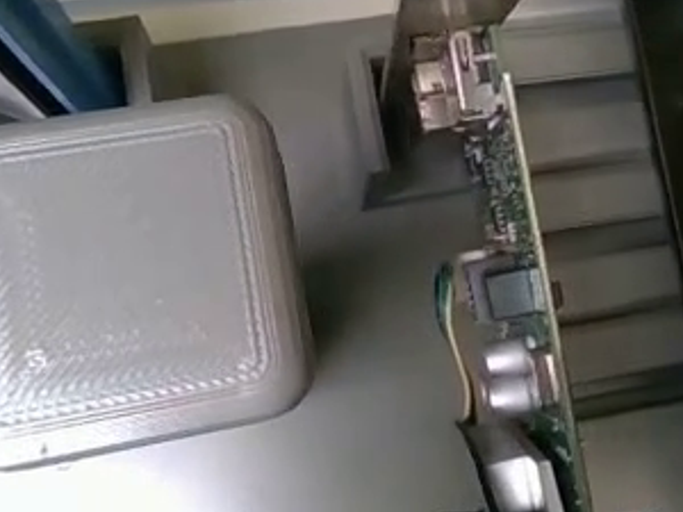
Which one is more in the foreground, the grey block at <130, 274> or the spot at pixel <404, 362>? The grey block at <130, 274>.
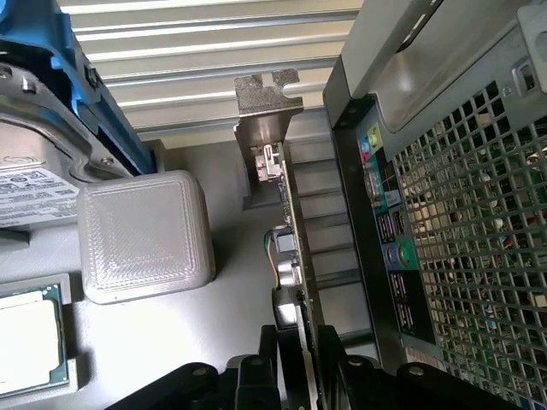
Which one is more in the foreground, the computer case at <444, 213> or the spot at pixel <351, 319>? The computer case at <444, 213>.
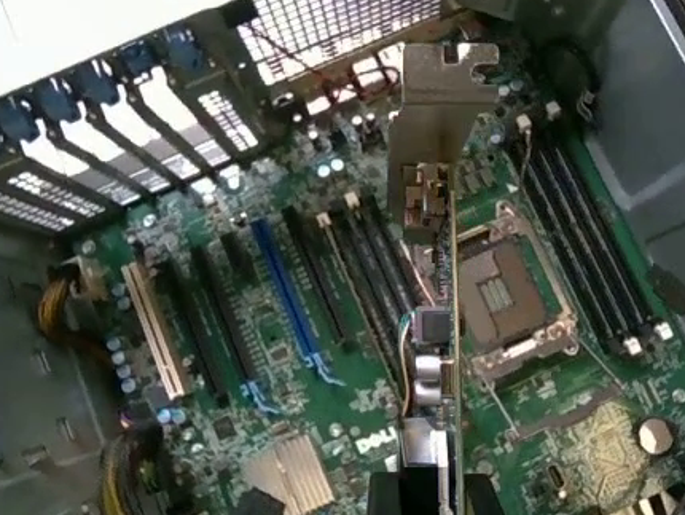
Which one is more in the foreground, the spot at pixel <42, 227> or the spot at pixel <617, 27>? The spot at pixel <617, 27>.
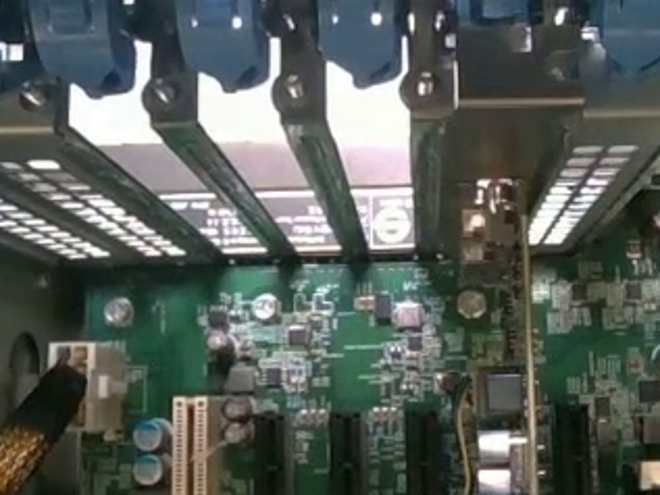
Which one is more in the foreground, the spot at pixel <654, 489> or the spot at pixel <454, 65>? The spot at pixel <454, 65>.
